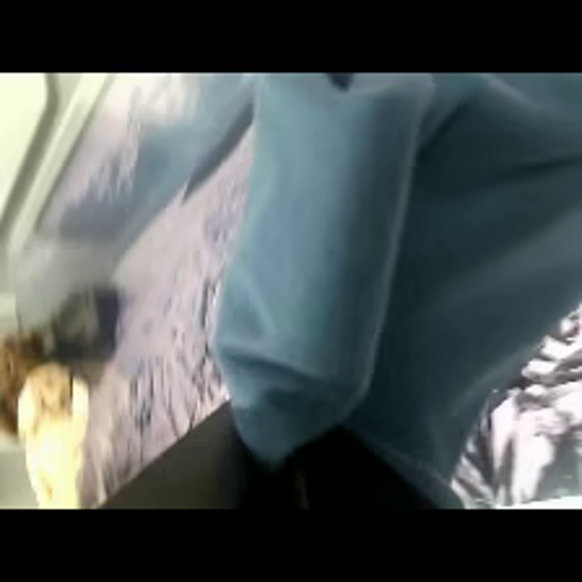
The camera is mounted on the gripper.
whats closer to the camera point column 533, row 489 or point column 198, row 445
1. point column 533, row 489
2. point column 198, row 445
2.
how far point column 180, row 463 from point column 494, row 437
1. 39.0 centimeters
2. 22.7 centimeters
1.
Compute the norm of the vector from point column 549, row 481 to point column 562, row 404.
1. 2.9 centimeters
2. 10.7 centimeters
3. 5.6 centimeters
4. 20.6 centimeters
3.
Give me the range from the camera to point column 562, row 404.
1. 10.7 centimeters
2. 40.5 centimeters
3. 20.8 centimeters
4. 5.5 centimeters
2.
